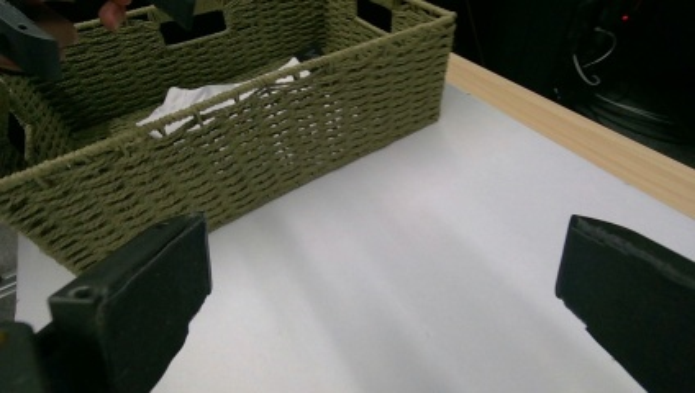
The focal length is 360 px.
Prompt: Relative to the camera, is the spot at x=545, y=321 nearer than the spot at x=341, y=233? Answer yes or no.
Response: Yes

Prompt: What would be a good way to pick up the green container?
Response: Lift it by its handle openings.

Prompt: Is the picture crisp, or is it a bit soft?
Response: The picture is a bit soft and grainy, with little fine detail.

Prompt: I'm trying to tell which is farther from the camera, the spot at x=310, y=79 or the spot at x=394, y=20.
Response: spot at x=394, y=20

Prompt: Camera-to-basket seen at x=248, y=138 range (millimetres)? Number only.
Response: 290

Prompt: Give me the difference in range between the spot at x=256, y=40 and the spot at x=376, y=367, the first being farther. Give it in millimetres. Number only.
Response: 266

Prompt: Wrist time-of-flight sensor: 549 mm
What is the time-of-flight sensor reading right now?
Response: 549 mm

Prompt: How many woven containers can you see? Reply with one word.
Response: One

